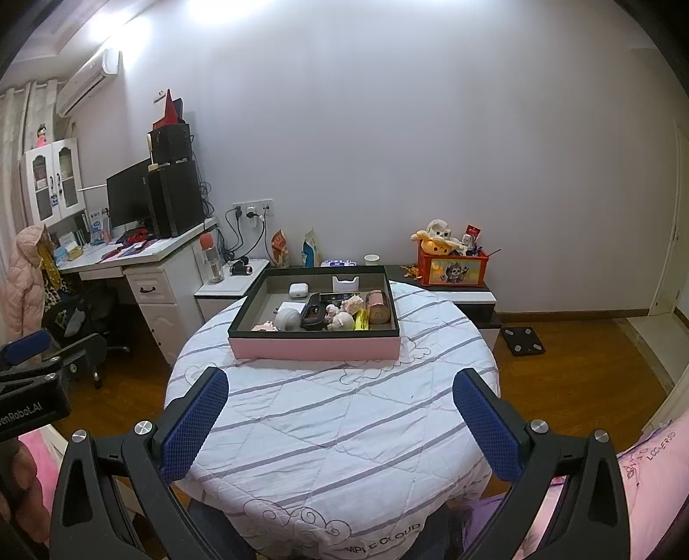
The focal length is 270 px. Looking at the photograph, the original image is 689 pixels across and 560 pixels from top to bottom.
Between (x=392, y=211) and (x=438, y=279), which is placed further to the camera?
(x=392, y=211)

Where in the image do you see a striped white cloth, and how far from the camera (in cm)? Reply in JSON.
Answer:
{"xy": [335, 423], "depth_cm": 31.7}

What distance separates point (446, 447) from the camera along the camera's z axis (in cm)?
26.7

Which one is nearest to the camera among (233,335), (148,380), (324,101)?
(233,335)

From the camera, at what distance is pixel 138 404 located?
1.066 meters

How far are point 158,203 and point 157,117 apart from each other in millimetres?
485

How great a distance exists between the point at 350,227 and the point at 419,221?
0.367 metres

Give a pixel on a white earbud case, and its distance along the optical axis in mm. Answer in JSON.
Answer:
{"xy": [297, 289], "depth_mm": 598}

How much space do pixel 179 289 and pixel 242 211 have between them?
565mm

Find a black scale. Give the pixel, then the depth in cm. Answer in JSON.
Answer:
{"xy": [524, 339], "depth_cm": 138.3}

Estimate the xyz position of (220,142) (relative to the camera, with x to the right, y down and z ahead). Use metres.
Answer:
(-0.679, -0.772, 1.244)

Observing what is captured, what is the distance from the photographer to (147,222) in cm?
135.6

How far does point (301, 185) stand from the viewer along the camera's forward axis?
4.391 ft

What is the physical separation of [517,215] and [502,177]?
0.243m

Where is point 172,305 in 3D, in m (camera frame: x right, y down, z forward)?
(-0.818, 0.110, 1.092)

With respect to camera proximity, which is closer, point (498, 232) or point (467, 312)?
point (467, 312)

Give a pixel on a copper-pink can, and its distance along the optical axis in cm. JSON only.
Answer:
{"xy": [378, 306], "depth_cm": 48.6}

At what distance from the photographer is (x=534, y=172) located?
1142 mm

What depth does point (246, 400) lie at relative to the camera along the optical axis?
13.81 inches

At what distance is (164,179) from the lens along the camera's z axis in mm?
1018

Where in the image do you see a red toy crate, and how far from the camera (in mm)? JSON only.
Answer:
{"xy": [453, 267], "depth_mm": 1193}

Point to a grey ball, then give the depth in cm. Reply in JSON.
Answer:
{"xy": [288, 319], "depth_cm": 43.4}

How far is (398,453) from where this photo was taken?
26.9cm
